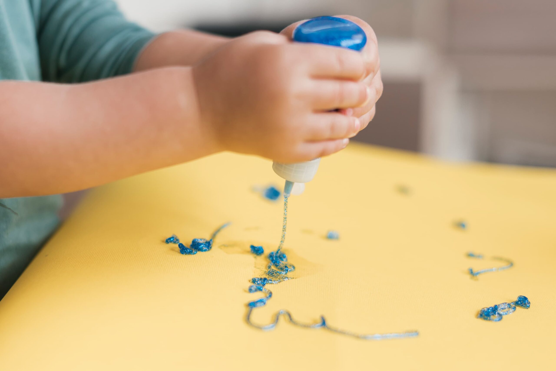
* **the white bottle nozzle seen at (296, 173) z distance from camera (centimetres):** 41.0
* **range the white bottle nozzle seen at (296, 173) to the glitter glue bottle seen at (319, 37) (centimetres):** 7.7
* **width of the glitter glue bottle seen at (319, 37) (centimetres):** 3.4
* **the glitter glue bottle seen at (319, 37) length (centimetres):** 9.6
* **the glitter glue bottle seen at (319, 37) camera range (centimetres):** 37.7
